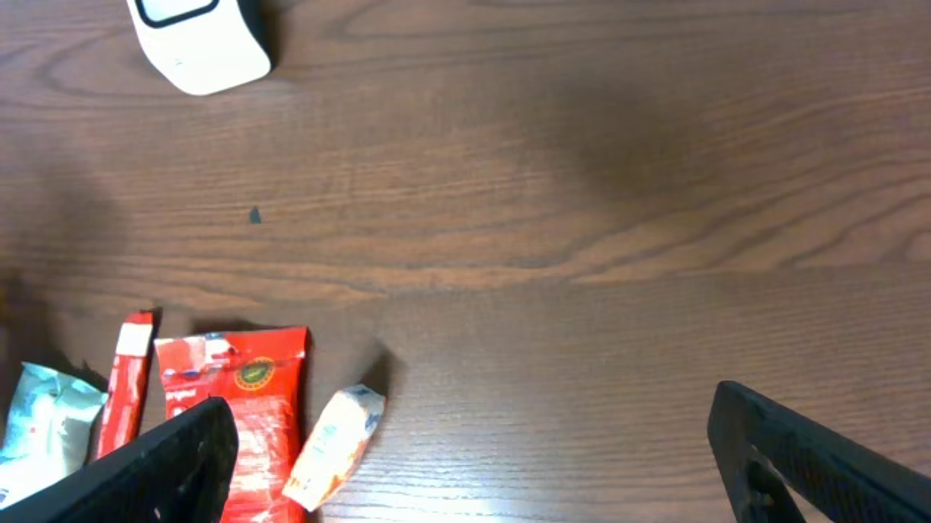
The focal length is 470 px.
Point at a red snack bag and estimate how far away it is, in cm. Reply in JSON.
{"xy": [121, 419], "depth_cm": 37.2}
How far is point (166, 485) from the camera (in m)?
0.07
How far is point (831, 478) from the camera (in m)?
0.07
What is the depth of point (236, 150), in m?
0.41
